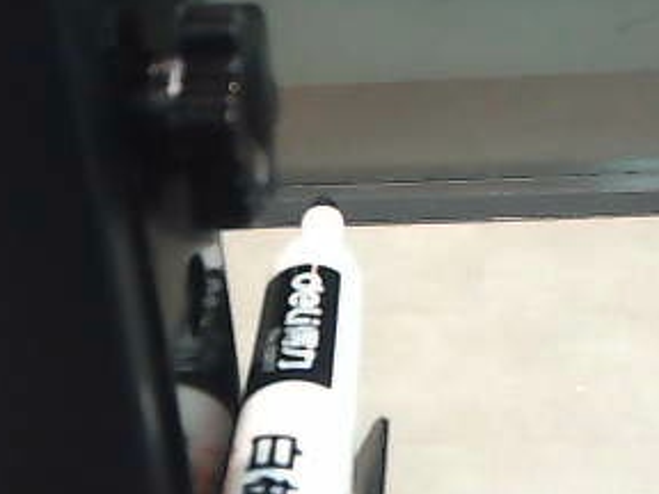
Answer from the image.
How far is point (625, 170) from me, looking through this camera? Maybe 1.80 m.
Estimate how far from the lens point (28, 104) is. Depth: 0.08 m.
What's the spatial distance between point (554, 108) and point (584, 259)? It comes to 0.26 m.
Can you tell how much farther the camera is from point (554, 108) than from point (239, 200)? Looks like 1.65 m.
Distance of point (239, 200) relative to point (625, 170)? 1.79 m
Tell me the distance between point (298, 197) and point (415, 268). About 0.24 m.
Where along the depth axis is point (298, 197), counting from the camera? The camera is 1.81 m from point (298, 197).
